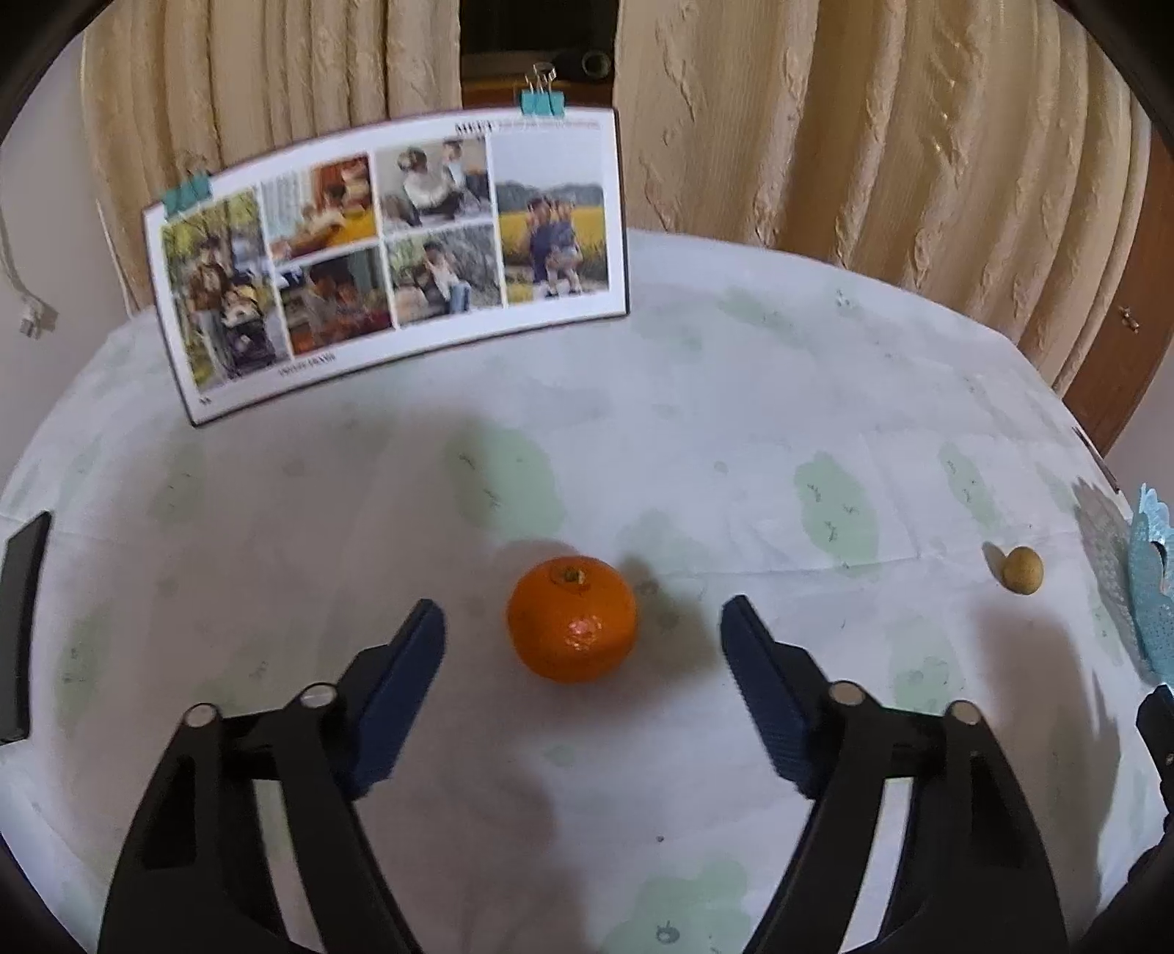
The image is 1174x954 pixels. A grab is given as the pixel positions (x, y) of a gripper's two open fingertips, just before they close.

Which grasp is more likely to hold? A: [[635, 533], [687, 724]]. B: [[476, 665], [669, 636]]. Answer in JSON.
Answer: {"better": "B", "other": "slips"}

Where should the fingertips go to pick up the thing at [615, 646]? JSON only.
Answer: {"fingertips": [[476, 622], [666, 637]]}

